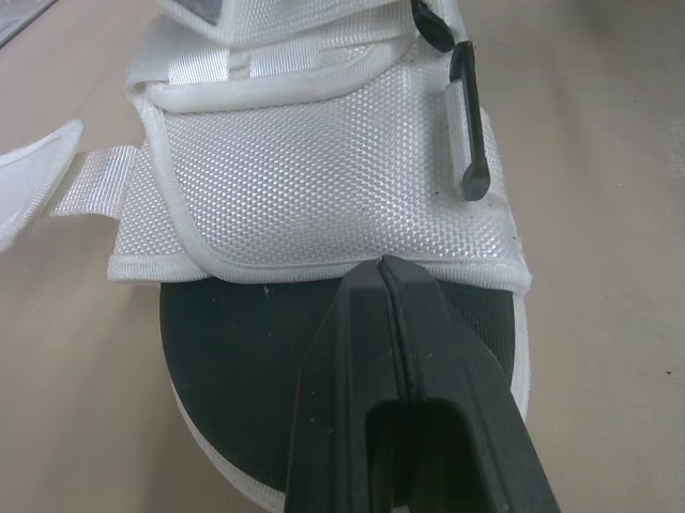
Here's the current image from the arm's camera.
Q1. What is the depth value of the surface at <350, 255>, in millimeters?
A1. 98 mm.

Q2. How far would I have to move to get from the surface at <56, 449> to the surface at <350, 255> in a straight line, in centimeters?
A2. 11.2 cm.

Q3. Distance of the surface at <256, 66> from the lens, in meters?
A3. 0.120 m.

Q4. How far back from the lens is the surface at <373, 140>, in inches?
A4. 4.3 in.

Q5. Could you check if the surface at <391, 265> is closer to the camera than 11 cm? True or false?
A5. True.

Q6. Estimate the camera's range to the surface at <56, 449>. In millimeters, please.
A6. 127 mm.

